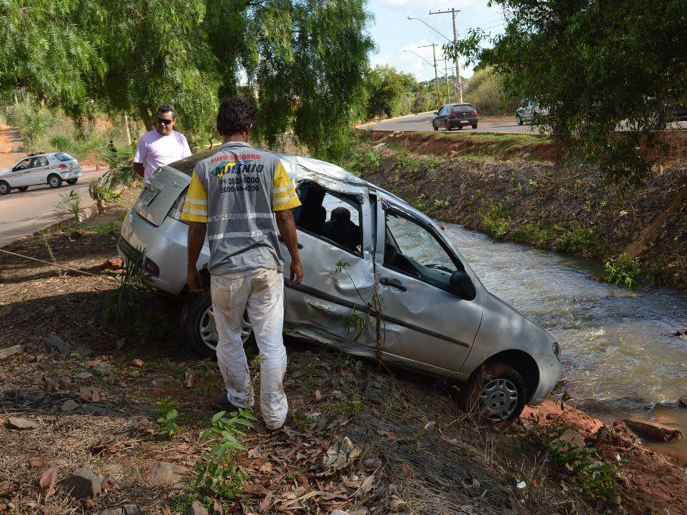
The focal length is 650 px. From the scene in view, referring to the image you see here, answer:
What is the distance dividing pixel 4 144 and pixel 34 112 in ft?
165

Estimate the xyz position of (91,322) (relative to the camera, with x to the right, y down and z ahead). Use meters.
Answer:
(-2.34, 0.61, 6.04)

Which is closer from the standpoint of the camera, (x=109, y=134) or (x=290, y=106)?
(x=290, y=106)

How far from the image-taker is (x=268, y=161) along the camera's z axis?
155 inches

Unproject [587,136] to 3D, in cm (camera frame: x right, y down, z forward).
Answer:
(383, -190, 1033)

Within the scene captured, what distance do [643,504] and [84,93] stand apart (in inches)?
277

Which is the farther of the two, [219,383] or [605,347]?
[605,347]

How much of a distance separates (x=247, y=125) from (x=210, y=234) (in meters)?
0.72

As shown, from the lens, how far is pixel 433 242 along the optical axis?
5769 mm

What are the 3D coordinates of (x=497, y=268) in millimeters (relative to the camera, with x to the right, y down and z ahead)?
(3294, 227, 14044)

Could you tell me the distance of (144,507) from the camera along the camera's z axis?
3249mm

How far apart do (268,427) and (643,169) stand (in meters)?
8.60

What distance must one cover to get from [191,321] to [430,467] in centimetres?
232

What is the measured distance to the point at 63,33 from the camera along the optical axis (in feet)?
22.0

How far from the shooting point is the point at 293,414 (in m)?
4.32

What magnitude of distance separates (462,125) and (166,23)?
29741 millimetres

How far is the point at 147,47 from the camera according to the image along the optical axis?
8340 millimetres

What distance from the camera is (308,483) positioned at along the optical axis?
364 cm

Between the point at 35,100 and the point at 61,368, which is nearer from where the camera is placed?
the point at 61,368

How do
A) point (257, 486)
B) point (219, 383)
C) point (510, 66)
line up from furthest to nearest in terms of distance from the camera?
point (510, 66)
point (219, 383)
point (257, 486)

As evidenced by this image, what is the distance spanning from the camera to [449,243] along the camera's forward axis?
18.6 feet

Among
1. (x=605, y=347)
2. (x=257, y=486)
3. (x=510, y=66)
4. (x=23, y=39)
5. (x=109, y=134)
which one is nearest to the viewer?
(x=257, y=486)

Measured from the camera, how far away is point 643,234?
13.2m
